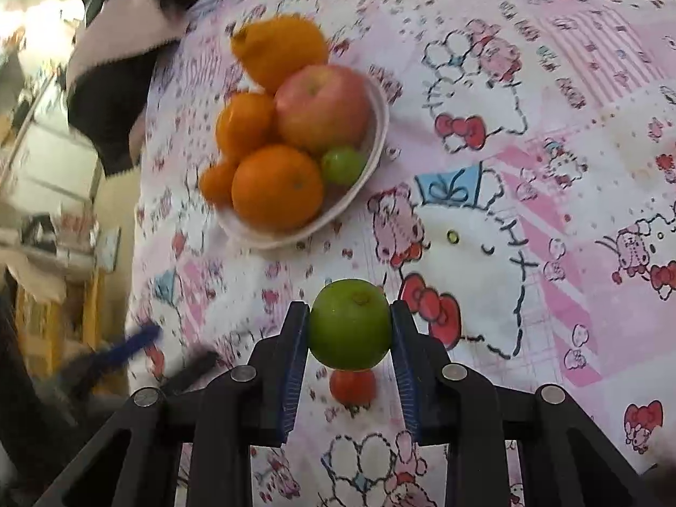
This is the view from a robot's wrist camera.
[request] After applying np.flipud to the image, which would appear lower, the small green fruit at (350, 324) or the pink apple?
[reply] The pink apple.
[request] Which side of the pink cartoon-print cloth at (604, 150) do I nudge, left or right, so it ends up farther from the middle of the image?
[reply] Left.
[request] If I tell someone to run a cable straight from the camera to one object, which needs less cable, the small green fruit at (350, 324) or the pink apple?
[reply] The small green fruit.
